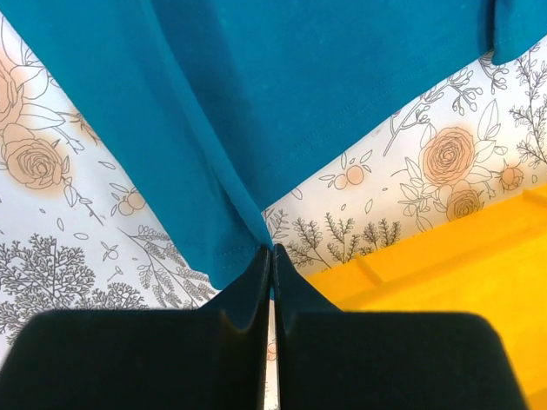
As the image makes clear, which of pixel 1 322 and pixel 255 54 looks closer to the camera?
pixel 255 54

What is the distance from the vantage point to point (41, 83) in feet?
0.54

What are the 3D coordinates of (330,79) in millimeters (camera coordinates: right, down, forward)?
(31, -69, 187)

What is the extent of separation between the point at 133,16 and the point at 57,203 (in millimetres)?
104

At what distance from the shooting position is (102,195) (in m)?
0.19

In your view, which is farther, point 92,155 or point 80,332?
point 92,155

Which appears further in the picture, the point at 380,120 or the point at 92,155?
the point at 380,120

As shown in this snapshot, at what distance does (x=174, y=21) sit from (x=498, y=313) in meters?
0.31

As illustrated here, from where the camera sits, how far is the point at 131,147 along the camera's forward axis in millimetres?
178

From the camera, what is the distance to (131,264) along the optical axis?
8.02 inches

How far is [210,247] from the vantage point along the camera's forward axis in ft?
0.63

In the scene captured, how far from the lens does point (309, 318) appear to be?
34mm

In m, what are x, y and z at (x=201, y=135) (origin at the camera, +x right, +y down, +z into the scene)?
(-0.037, -0.036, 0.177)

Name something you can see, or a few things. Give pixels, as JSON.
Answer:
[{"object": "fabric", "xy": [257, 234]}]

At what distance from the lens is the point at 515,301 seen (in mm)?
276

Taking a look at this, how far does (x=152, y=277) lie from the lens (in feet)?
0.69

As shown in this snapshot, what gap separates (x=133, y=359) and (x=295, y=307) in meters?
0.05

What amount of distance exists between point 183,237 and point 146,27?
11.0 centimetres
